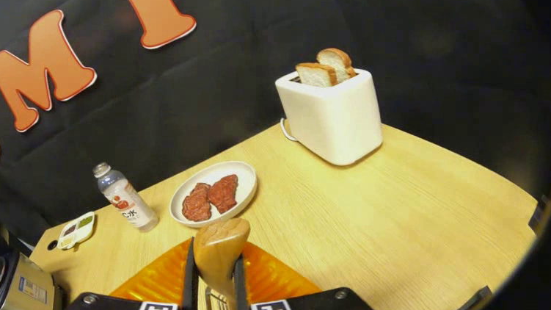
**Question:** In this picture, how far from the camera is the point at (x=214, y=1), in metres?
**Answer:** 0.469 m

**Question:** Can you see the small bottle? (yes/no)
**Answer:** yes

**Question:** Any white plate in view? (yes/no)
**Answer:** yes

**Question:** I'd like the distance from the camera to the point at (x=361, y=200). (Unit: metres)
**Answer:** 0.315 m

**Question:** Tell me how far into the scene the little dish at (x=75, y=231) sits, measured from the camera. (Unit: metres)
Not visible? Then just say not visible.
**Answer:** 0.458 m

